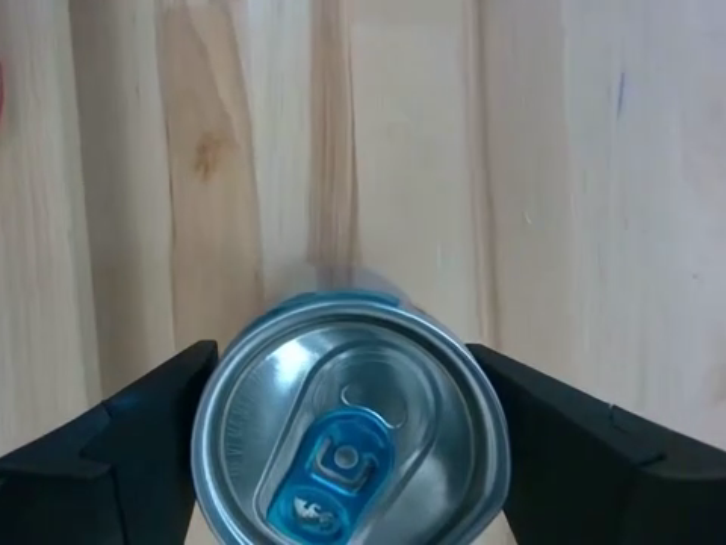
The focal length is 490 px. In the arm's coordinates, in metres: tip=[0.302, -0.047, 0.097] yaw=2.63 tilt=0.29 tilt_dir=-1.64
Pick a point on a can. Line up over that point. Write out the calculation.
Can: at (353, 439)
Spot straight below the gripper: (339, 362)
Error right in the picture ≈ 0.003 m
Error up in the picture ≈ -0.005 m
Picture right, in the arm's axes = (cos(yaw), sin(yaw)) = (cos(2.63), sin(2.63)) = (-0.872, 0.490)
Picture up, in the arm's axes = (-sin(yaw), cos(yaw)) = (-0.490, -0.872)
Move = error right × picture right + error up × picture up = 0.003 × (-0.872, 0.490) + (-0.005) × (-0.490, -0.872) = (0.000, 0.006) m
Goal = tip + move = (0.302, -0.047) + (0.000, 0.006) = (0.302, -0.041) m
Distance to move = √(0.000² + 0.006²) = 0.006 m
Lined up already (within 0.02 m)? 0.006 < 0.02, so yes
